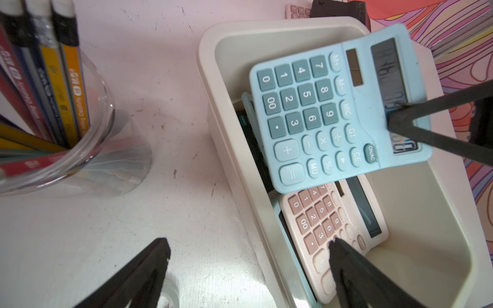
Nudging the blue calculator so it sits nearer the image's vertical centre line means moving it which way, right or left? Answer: Left
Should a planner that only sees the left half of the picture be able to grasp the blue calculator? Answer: No
